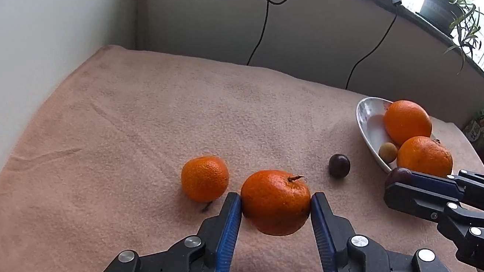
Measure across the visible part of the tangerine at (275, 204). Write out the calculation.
True size ≈ 3.6 cm
Edges: (275, 169), (275, 235)
Apparent size = 235 − 169 = 66 px
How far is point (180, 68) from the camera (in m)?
0.282
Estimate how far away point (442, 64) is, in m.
0.520
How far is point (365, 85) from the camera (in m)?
0.543
